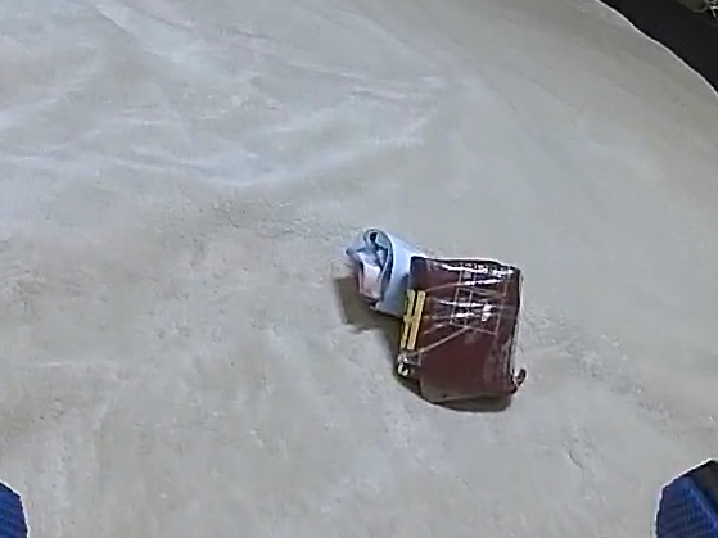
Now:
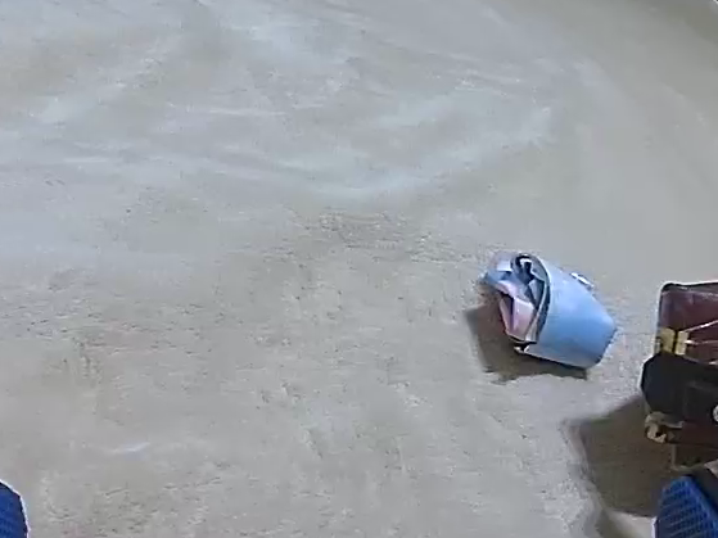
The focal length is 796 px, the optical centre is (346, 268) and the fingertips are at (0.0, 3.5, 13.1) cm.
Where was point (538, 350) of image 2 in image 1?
[384, 306]
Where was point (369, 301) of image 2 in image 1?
[248, 266]
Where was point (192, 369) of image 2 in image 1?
[105, 313]
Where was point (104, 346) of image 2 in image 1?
[37, 293]
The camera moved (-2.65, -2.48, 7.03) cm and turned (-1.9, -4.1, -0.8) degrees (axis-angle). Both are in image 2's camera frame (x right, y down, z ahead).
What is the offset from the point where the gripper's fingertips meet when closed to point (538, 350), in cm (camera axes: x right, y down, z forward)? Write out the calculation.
Match in image 1: (384, 306)
Lens distortion: small
With the camera's turn undone = (384, 306) rotated by (1.9, 4.1, 0.8) degrees = (441, 281)
Disparity in x = 441 - 538 = -97 px
Pixels from centre = 441 - 346 = 95 px
Depth = (focal length * move right - pixels from centre * move ahead) / disparity = (796 * (-2.65) - 95 * 7.03) / (-97) = (-2109.4 - 667.85) / (-97) = -2777.25 / (-97) = 28.6 cm
Right of the camera: about 7.1 cm
Down from the camera: about 3.0 cm
From the fingertips = (right, down, depth) - fingertips = (7.1, 3.0, 28.6) - (0.0, 3.5, 13.1) = (7.1, -0.5, 15.5) cm
Between the fingers? no
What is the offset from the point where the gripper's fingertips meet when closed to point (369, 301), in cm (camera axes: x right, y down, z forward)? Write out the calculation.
Match in image 1: (248, 266)
Lens distortion: small
With the camera's turn undone = (248, 266) rotated by (1.9, 4.1, 0.8) degrees = (306, 239)
Disparity in x = 306 - 369 = -63 px
Pixels from centre = 306 - 346 = -40 px
Depth = (focal length * move right - pixels from centre * move ahead) / disparity = (796 * (-2.65) - (-40) * 7.03) / (-63) = (-2109.4 - (-281.2)) / (-63) = -1828.2 / (-63) = 29.0 cm
Right of the camera = (x - centre x) * depth / focal length = (369 - 346) * 29.0 / 796 = 0.8 cm
Down from the camera = (y - centre y) * depth / focal length = (301 - 268) * 29.0 / 796 = 1.2 cm
From the fingertips = (right, down, depth) - fingertips = (0.8, 1.2, 29.0) - (0.0, 3.5, 13.1) = (0.8, -2.3, 15.9) cm
Between the fingers? no
